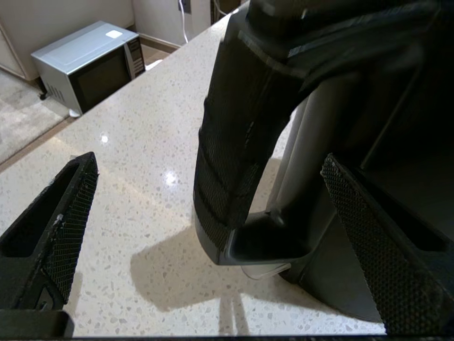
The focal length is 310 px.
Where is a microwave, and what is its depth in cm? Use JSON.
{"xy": [91, 62], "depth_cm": 144.6}
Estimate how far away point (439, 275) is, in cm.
6.8
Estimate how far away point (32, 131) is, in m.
1.552
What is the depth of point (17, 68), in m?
1.563
